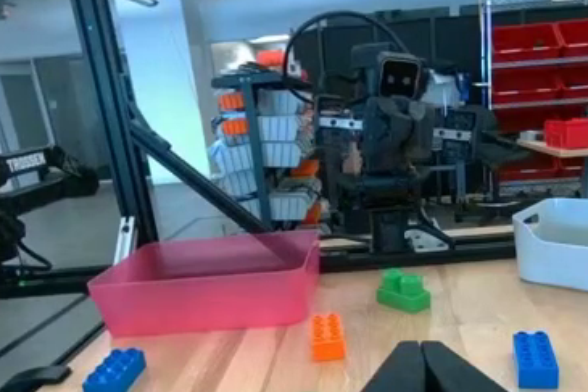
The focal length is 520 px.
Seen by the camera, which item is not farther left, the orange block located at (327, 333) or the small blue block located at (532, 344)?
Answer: The small blue block
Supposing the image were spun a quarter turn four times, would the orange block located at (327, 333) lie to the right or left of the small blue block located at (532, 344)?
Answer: Left
